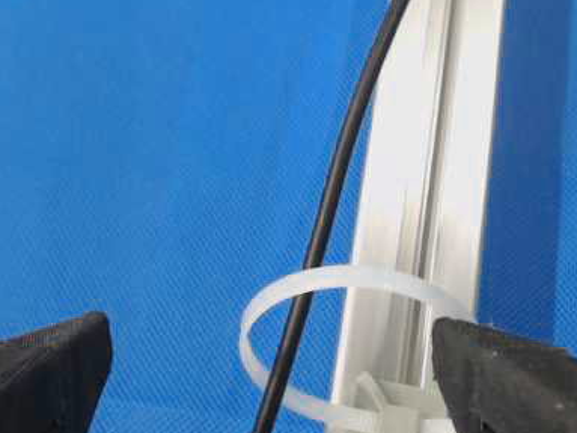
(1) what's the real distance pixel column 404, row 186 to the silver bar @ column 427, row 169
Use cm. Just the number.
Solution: 0.7
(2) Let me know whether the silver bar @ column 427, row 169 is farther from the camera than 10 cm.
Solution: yes
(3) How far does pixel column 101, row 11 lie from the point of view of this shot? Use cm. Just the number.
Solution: 28.6
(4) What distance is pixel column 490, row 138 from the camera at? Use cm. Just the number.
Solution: 22.3
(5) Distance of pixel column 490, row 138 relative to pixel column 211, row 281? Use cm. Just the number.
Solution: 7.7
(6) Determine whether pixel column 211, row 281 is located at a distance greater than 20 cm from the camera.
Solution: yes
